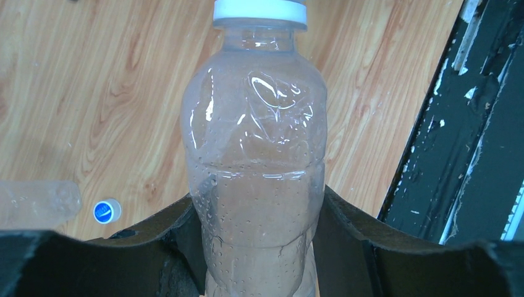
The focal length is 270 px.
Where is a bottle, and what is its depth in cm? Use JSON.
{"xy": [253, 125], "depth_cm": 7.5}
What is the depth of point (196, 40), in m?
0.340
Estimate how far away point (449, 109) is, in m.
0.298
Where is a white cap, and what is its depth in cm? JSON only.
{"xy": [108, 208], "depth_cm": 33.9}
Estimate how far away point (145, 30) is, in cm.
35.0
